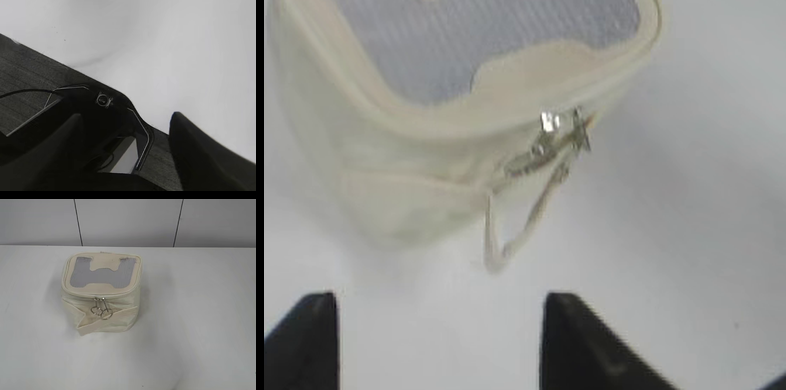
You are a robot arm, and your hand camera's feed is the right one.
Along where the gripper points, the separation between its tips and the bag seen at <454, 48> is 231 mm.
